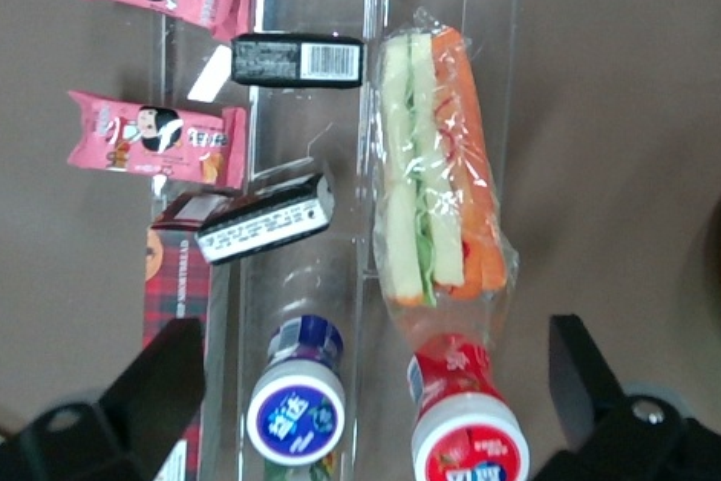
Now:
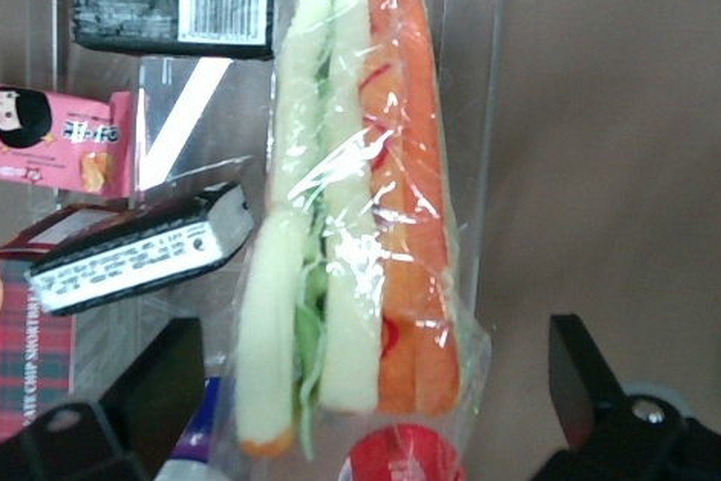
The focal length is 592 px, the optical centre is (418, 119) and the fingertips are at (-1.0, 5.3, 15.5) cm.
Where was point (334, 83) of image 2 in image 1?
[419, 109]
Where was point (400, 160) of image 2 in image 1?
[463, 154]
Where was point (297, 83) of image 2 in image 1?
[397, 109]
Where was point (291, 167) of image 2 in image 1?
[400, 160]
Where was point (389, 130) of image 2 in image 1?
[455, 137]
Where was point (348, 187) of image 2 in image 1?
[435, 170]
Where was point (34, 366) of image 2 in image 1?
[183, 306]
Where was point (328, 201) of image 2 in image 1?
[425, 179]
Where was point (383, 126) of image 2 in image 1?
[451, 134]
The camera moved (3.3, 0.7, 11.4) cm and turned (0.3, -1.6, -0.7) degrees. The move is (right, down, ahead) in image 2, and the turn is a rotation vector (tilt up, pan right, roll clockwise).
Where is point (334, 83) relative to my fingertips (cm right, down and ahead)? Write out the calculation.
Same point in image 1: (419, 109)
Lens distortion: small
Without the rotation = (419, 109) rotated by (-0.3, 1.6, 0.7) degrees = (436, 112)
Disparity in x = 436 - 334 = 102 px
Pixels from centre = 436 - 418 = 18 px
Depth = (focal length × move right - pixels from centre × move ahead) / disparity = (592 × 3.3 - 18 × 11.4) / 102 = (1953.6 - 205.2) / 102 = 1748.4 / 102 = 17.1 cm
Right of the camera = (x - centre x) × depth / focal length = (334 - 418) × 17.1 / 592 = -2.4 cm
Down from the camera = (y - centre y) × depth / focal length = (83 - 119) × 17.1 / 592 = -1.0 cm
From the fingertips = (right, down, depth) - fingertips = (-2.4, -1.0, 17.1) - (-1.0, 5.3, 15.5) = (-1.4, -6.3, 1.6) cm
Between the fingers? no
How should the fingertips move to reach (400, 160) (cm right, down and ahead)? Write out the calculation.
Same point in image 1: (463, 154)
Lens distortion: small
Without the rotation = (463, 154) rotated by (-0.3, 1.6, 0.7) degrees = (479, 158)
Disparity in x = 479 - 400 = 79 px
Pixels from centre = 479 - 418 = 61 px
Depth = (focal length × move right - pixels from centre × move ahead) / disparity = (592 × 3.3 - 61 × 11.4) / 79 = (1953.6 - 695.4) / 79 = 1258.2 / 79 = 15.9 cm
Right of the camera = (x - centre x) × depth / focal length = (400 - 418) × 15.9 / 592 = -0.5 cm
Down from the camera = (y - centre y) × depth / focal length = (160 - 119) × 15.9 / 592 = 1.1 cm
From the fingertips = (right, down, depth) - fingertips = (-0.5, 1.1, 15.9) - (-1.0, 5.3, 15.5) = (0.5, -4.2, 0.4) cm
Between the fingers? no
